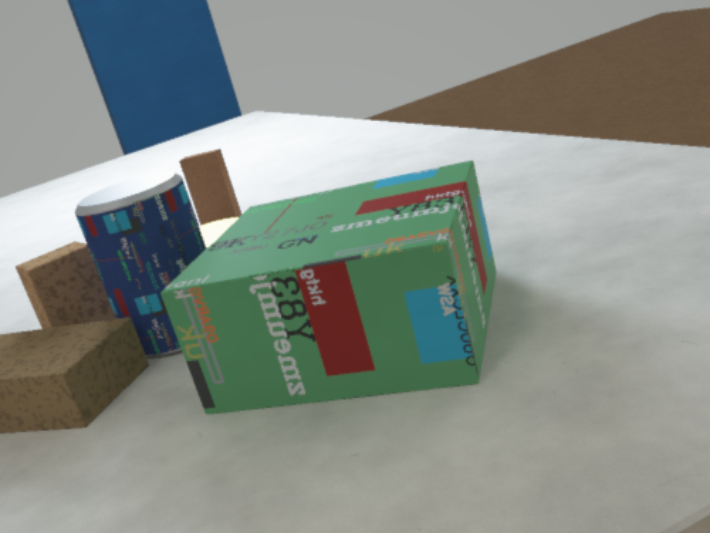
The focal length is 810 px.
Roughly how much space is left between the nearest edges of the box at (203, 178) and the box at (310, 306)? roughly 10.6 inches
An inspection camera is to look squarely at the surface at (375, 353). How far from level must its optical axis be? roughly 0 deg
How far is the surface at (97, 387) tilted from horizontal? roughly 90 deg
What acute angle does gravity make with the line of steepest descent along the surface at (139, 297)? roughly 0 deg
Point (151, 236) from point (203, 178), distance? roughly 12.2 inches
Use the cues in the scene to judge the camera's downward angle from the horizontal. roughly 19 deg
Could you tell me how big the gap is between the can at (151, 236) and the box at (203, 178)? roughly 9.2 inches
